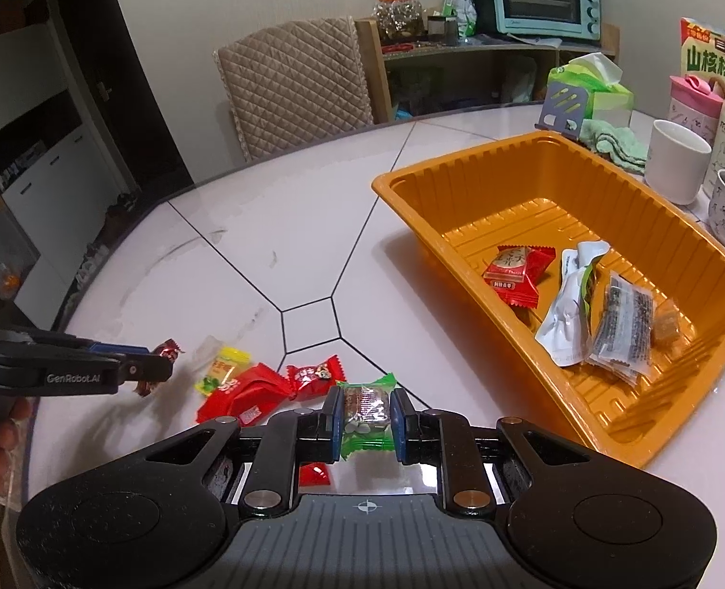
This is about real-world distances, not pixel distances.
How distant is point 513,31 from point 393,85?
49.7 centimetres

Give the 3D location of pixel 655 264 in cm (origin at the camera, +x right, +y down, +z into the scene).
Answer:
(25.3, -3.0, 23.2)

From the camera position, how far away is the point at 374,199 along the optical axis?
0.392 metres

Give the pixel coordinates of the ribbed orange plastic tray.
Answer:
(605,432)

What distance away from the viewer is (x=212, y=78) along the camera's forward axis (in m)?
1.049

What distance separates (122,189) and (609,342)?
3373mm

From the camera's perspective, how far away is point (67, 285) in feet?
5.610

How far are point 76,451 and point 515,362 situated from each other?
394mm

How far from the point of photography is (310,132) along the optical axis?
1.054 m

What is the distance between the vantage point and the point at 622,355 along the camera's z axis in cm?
18.3

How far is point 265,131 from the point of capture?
101.9 cm

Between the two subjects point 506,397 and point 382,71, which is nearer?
point 506,397

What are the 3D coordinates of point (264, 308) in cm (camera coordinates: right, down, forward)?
(-8.7, 1.2, 31.0)

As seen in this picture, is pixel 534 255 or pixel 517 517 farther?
pixel 534 255

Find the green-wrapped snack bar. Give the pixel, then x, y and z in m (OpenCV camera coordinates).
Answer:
(366,413), at (0.001, 0.041, 0.120)

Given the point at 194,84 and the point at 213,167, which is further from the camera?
the point at 213,167

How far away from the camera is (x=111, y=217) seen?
7.415 ft

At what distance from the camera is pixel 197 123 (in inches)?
45.70

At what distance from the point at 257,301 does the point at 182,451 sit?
0.252 metres
